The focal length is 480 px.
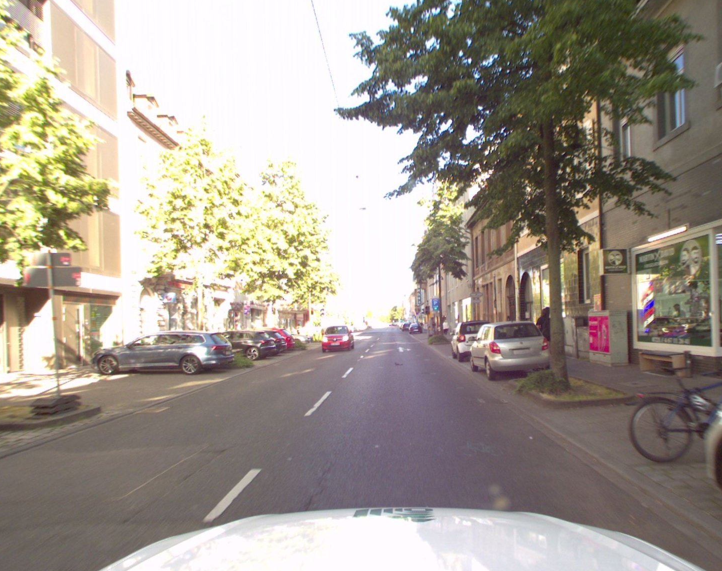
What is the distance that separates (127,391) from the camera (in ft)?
40.8

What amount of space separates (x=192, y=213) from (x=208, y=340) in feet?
15.3

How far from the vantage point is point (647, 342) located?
39.6 ft

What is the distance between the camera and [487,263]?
1269 inches

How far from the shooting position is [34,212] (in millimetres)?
9163

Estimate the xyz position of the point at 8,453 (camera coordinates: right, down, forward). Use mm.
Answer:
(-4755, 2253, 6690)

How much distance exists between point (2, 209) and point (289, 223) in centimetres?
1980

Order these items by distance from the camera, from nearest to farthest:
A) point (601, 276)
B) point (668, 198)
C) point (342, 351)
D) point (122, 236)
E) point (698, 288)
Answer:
point (668, 198) < point (601, 276) < point (698, 288) < point (122, 236) < point (342, 351)

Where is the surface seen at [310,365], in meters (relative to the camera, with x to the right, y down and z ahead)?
(-1.88, 3.05, 18.57)

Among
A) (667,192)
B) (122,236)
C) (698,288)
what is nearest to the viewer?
(667,192)

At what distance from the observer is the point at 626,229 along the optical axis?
13.3m

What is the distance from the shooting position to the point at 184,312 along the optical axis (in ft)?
101

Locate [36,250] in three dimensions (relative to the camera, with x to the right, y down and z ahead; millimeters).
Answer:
(-5953, -596, 9387)

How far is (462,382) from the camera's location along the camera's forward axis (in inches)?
488

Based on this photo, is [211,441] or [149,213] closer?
[211,441]

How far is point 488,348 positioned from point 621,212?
5.52 m

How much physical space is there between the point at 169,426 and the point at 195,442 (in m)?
1.49

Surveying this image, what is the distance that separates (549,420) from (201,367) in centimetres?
1251

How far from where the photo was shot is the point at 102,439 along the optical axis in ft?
23.7

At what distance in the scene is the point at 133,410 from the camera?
9.85m

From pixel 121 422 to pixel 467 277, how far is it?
1378 inches

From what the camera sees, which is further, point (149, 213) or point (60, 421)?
point (149, 213)

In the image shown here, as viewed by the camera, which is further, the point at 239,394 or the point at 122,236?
the point at 122,236
